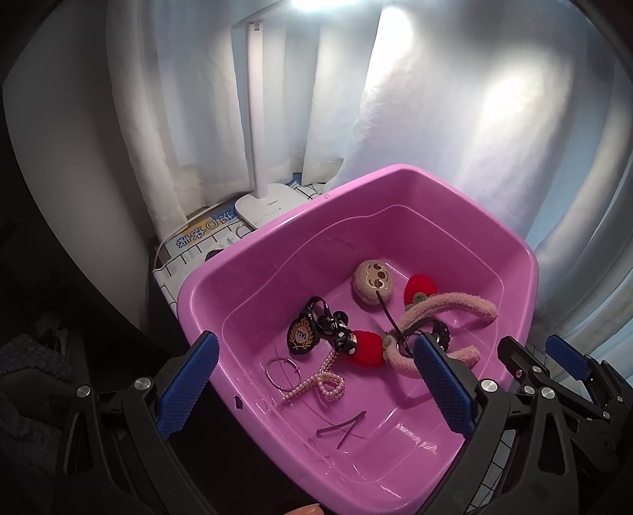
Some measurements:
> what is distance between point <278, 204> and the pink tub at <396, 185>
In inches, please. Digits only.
11
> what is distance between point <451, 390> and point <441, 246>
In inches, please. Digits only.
12
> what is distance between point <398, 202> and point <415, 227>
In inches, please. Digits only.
2
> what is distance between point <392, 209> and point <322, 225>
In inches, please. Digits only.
6
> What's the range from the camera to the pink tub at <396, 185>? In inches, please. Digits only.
13
